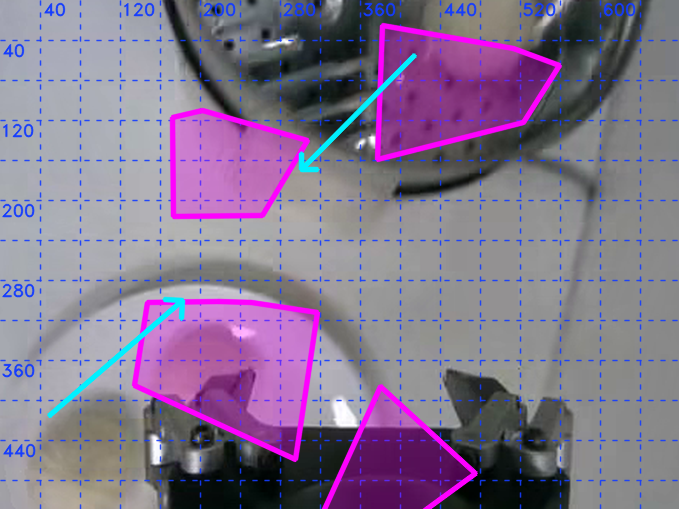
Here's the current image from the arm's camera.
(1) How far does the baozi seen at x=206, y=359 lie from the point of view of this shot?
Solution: 16.1 inches
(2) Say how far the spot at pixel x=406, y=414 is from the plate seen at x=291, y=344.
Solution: 4.8 inches
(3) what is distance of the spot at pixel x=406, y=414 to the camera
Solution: 17.5 inches
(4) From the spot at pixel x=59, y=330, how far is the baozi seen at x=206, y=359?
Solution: 4.7 inches
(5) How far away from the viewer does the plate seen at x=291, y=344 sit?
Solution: 16.6 inches
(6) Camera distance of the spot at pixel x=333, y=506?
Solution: 5.0 inches
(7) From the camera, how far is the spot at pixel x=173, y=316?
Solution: 15.7 inches
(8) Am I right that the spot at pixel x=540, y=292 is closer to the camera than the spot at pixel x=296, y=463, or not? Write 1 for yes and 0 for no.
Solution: 0
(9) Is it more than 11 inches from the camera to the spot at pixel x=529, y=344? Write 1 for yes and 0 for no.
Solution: 1
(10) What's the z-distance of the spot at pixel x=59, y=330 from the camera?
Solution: 15.5 inches
